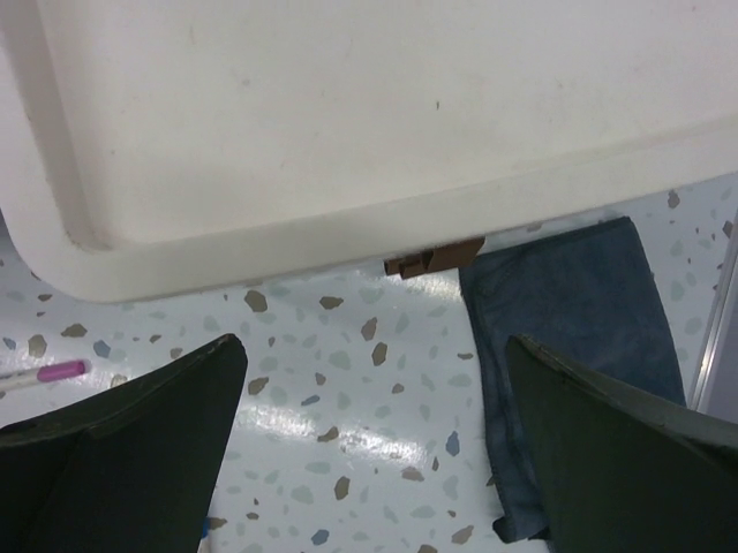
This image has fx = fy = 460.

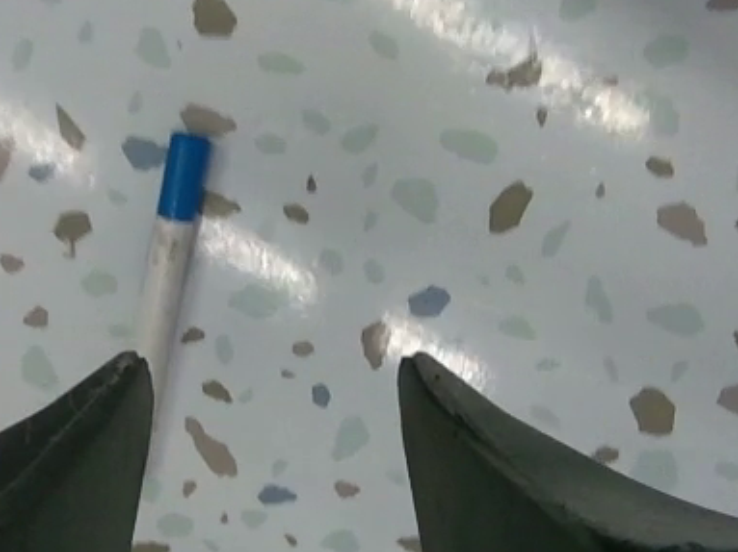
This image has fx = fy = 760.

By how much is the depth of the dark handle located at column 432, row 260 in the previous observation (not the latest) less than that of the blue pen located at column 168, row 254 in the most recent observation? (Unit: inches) 3.7 inches
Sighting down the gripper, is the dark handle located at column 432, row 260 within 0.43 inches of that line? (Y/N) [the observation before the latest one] N
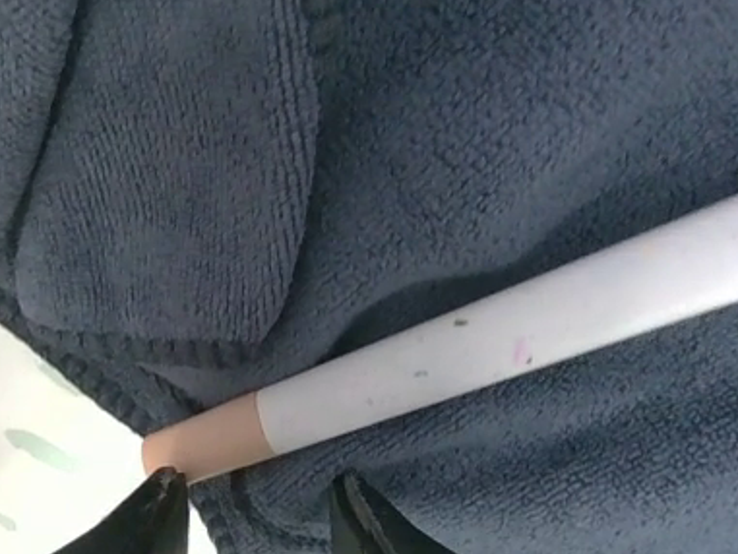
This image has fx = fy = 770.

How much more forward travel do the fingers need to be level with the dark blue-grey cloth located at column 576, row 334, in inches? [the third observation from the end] 5.1 inches
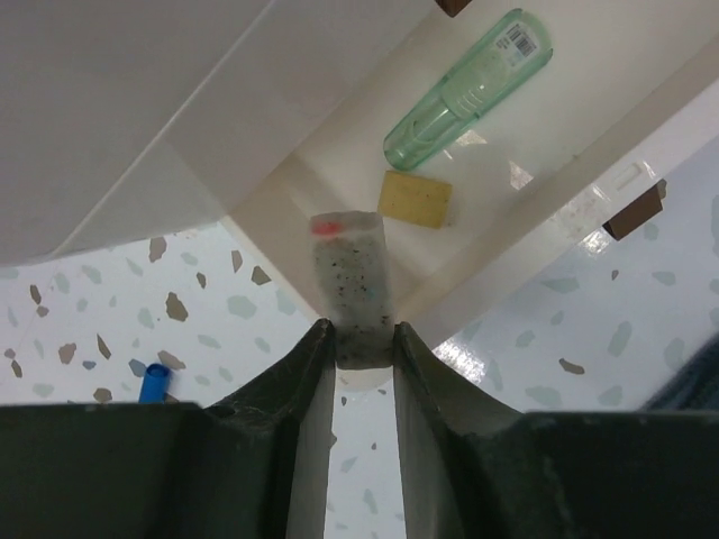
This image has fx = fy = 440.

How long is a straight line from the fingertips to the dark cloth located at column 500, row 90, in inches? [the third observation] 3.2 inches
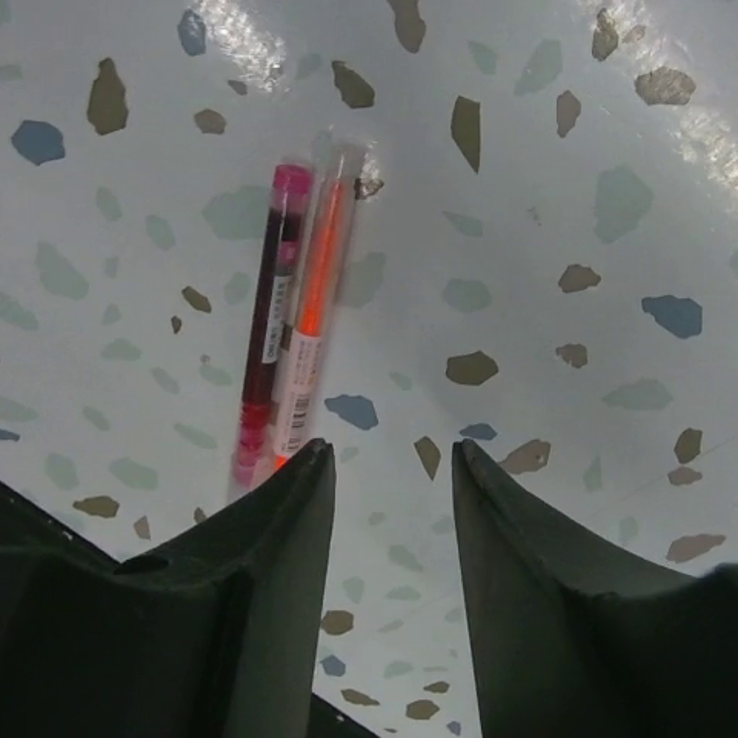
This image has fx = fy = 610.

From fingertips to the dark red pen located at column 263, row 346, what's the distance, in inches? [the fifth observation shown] 2.3 inches
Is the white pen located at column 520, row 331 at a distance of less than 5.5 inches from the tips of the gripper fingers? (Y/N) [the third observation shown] Y
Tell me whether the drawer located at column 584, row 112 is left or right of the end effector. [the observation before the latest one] right
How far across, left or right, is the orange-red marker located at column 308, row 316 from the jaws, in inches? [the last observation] 1.0 inches left
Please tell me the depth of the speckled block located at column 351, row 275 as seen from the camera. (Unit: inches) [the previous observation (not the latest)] 5.1 inches
